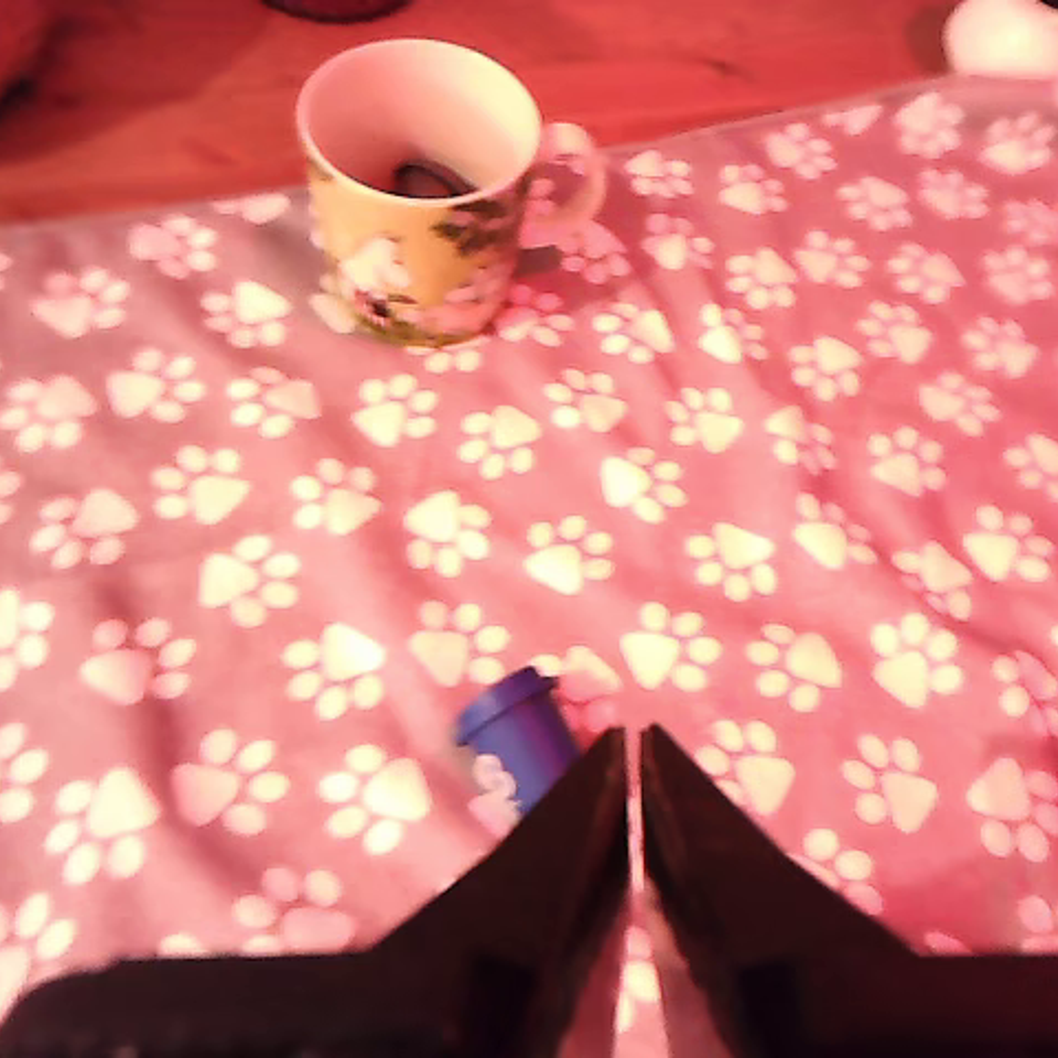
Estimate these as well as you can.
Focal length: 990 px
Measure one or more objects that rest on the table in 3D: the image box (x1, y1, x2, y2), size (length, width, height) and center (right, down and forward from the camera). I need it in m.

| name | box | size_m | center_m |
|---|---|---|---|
| floral mug | [295, 40, 606, 346] | [0.100, 0.082, 0.077] | [-0.030, -0.117, 0.378] |

